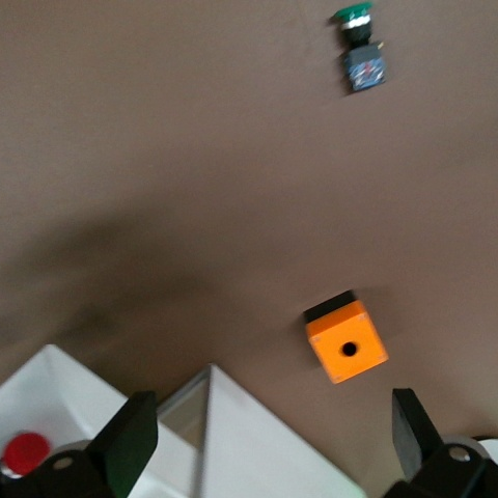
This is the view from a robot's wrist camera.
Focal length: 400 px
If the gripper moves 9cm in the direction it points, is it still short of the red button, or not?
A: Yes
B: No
A: Yes
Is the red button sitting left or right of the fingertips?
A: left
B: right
A: left
